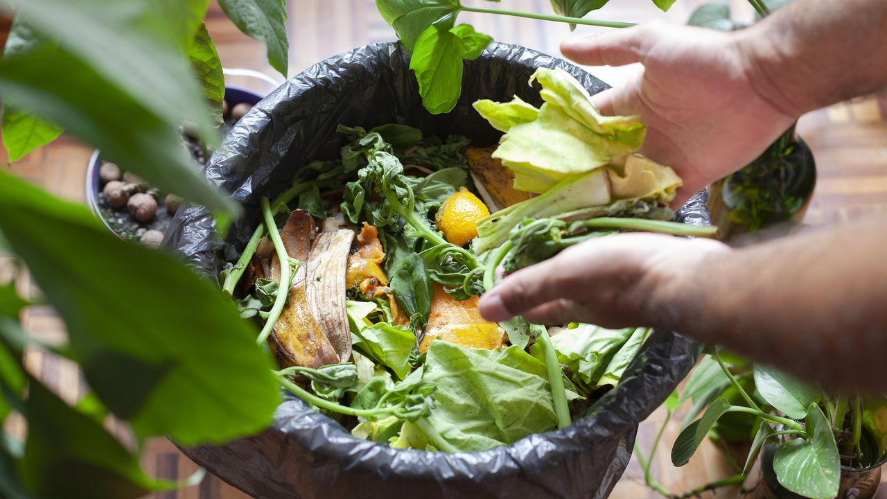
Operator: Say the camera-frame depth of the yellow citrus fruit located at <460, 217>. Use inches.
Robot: roughly 35.8 in
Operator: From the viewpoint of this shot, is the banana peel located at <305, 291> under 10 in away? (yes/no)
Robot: no
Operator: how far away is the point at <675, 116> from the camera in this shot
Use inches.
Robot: roughly 31.7 in
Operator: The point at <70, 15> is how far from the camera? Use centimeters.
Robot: roughly 46.7 cm
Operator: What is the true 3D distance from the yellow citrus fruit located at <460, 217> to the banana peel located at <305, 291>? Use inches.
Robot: roughly 6.1 in
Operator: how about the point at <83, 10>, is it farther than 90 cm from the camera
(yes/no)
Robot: no
